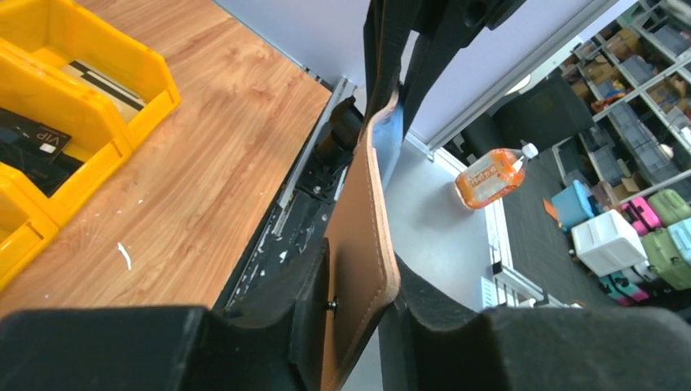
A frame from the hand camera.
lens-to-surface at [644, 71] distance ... 4.331 metres
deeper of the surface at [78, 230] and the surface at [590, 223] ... the surface at [590, 223]
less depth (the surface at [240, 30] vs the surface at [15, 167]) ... the surface at [15, 167]
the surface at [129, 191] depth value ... 0.419 metres
